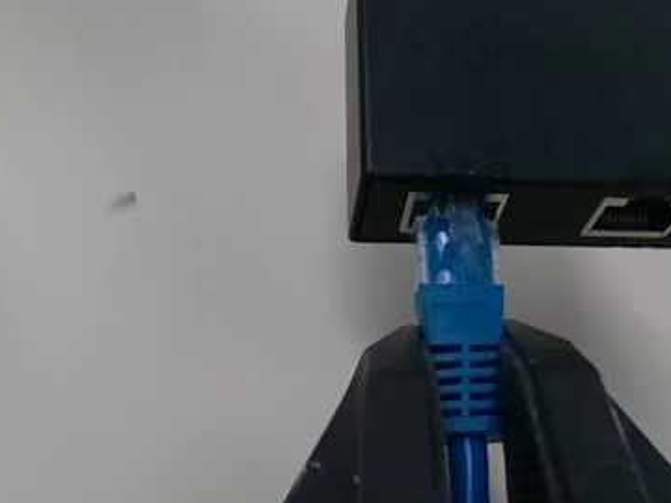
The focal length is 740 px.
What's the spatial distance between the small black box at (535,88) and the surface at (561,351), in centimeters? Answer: About 4.0 centimeters, straight-line.
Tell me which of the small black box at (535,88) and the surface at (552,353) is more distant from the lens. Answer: The small black box at (535,88) lies farther out.
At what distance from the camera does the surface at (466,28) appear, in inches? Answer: Maybe 4.3 inches.
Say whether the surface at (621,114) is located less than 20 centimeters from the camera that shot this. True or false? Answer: True.
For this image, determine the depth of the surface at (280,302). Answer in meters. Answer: The surface at (280,302) sits about 0.162 meters away.
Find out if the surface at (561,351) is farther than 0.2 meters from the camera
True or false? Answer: False.
